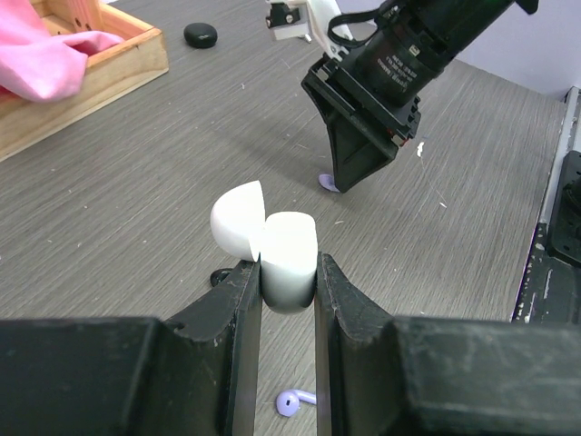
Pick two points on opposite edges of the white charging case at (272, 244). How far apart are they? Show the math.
Real size ≈ 2.8 cm
Opposite edges: (252, 261), (309, 214)
Size in the image = sqrt((309 - 252)^2 + (261 - 214)^2) = 74 px
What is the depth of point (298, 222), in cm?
12.9
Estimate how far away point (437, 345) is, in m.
0.03
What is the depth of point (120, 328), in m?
0.03
